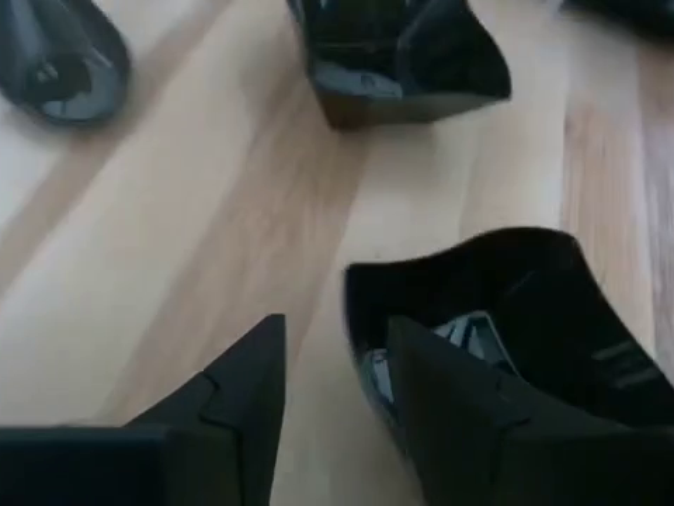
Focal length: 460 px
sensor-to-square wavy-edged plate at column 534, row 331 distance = 15.0 centimeters
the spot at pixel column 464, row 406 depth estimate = 7.0 centimeters
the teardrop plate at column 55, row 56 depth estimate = 16.2 centimeters
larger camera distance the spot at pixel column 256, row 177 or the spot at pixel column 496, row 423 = The spot at pixel column 256, row 177
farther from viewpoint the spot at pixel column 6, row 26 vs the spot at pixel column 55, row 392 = The spot at pixel column 6, row 26
